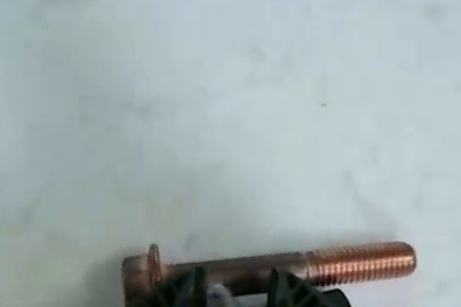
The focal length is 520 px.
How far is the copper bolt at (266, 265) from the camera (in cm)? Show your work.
True size ≈ 7.0 cm
Endpoints: (122, 274), (415, 256)
Size in pixels = sqrt((415 - 122)^2 + (274 - 256)^2) = 294 px
Distance from the camera = focal length * true size / size in pixels = 520 * 7.0 / 294 = 12.4 cm
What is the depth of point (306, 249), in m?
0.133
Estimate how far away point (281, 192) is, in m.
0.136
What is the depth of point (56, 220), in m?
0.131
